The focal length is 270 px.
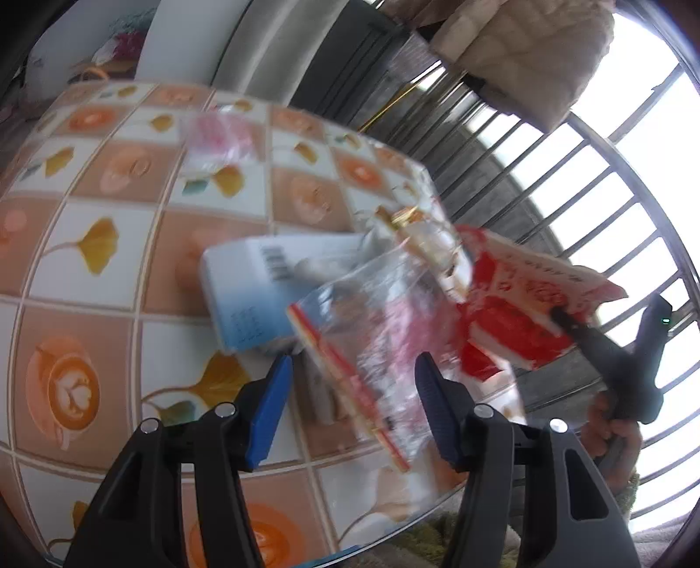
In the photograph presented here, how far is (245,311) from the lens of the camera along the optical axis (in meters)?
0.145

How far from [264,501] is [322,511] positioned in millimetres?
38

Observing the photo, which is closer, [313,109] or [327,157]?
[327,157]

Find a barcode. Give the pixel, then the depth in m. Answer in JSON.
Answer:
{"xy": [275, 263], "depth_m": 0.168}

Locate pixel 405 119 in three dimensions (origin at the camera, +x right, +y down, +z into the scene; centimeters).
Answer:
(34.9, -109.7, 142.3)

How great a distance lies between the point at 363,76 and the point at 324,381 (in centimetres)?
97.8

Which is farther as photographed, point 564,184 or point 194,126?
point 564,184

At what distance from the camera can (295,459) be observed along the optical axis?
14.0cm

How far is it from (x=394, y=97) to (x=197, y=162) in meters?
1.269

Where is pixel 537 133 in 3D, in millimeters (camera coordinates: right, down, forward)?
(778, -662, 767)

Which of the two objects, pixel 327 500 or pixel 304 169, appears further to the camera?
pixel 304 169

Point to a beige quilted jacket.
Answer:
(525, 57)

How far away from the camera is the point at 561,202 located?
28.70 inches

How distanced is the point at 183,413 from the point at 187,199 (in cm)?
17.1

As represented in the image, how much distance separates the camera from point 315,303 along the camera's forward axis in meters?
0.138

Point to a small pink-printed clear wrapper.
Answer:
(218, 140)

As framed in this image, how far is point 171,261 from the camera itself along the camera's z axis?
0.521ft

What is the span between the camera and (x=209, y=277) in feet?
0.482

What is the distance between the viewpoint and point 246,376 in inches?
6.01

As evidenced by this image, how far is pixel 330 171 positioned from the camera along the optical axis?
0.327 m
